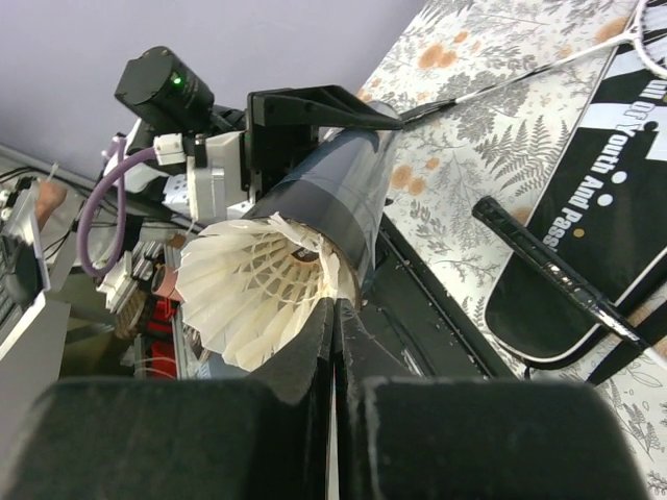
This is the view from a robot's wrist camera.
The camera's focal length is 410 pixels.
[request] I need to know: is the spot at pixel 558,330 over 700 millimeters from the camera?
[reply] no
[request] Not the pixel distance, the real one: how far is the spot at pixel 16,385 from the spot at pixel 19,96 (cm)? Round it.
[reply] 186 centimeters
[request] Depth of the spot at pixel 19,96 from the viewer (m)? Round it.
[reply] 0.64 meters
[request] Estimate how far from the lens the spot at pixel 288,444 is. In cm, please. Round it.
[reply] 5 centimeters
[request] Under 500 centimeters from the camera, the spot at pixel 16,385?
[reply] yes
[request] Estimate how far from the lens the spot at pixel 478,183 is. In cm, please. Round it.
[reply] 52 centimeters
